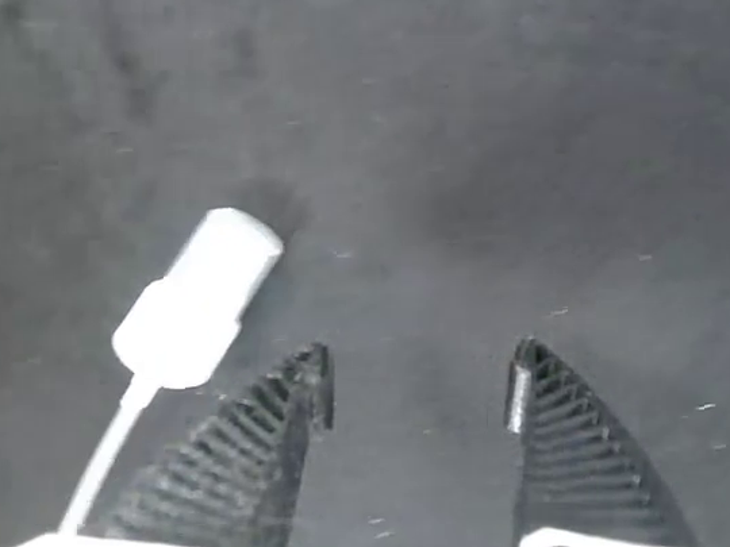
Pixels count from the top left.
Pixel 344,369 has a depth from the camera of 16.1 cm.
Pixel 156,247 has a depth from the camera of 15.2 cm.
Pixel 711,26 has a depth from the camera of 12.2 cm.
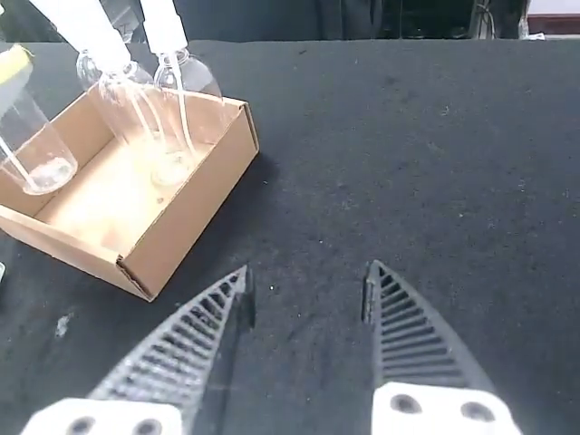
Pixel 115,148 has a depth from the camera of 35.7 cm.
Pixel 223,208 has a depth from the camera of 29.6 cm.
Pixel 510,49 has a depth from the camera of 34.7 cm.
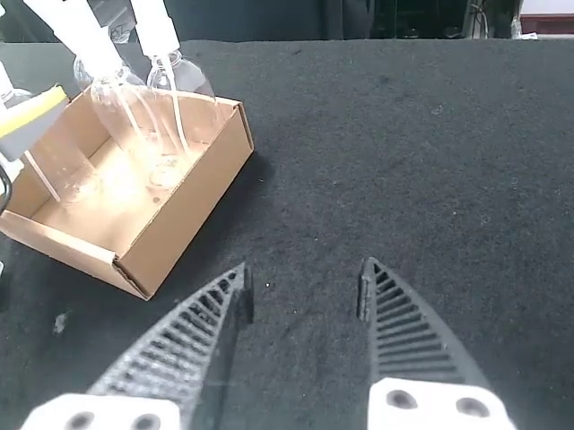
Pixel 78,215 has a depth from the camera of 31.5 cm.
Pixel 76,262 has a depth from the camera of 26.8 cm.
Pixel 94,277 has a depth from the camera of 27.8 cm.
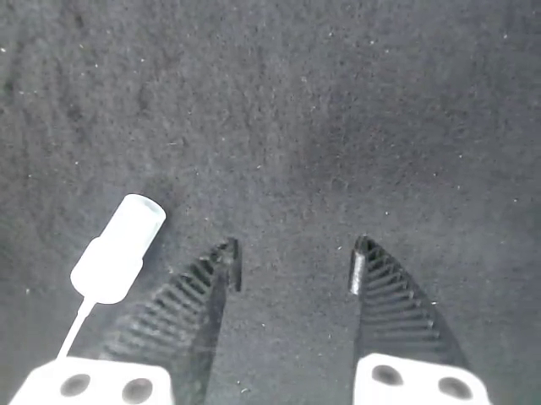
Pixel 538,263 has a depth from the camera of 14.8 cm.
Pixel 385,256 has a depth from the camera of 11.1 cm.
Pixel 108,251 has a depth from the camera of 15.0 cm.
